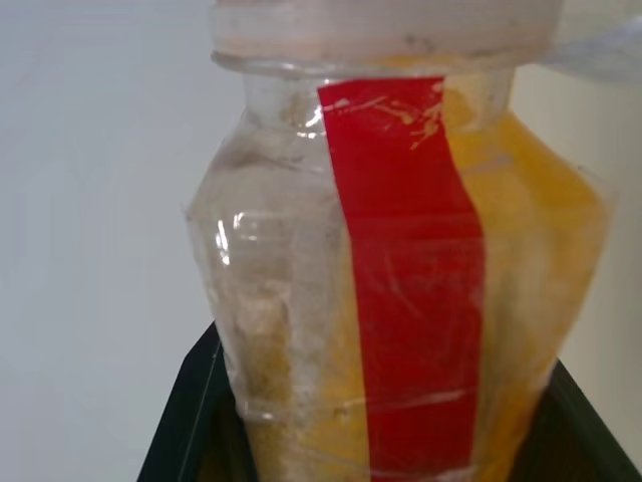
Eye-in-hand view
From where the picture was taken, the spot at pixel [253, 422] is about 0.06 m away.
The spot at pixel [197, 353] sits 0.07 m from the camera.
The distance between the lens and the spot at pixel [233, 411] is 0.06 m.
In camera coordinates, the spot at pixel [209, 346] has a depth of 0.07 m.
